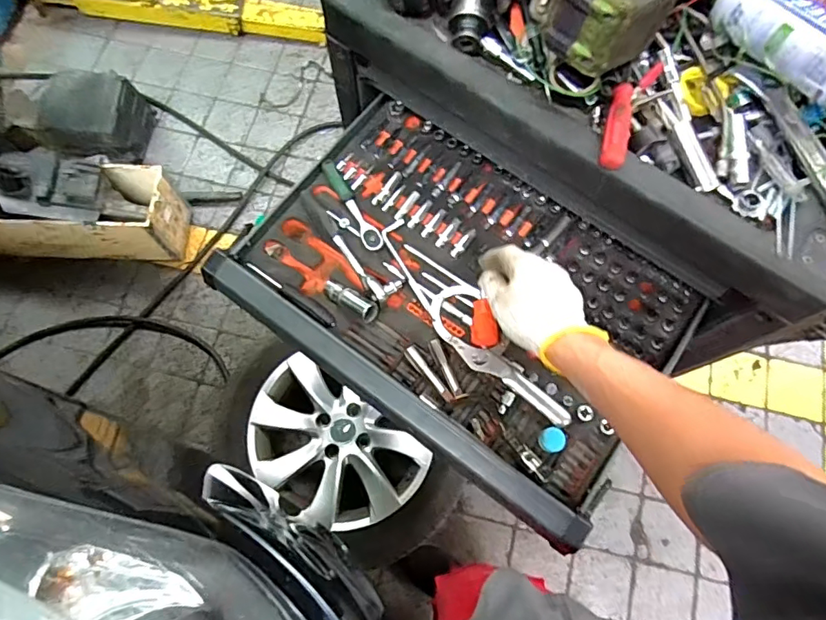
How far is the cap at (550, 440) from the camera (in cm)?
62.2
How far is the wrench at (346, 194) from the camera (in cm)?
71.8
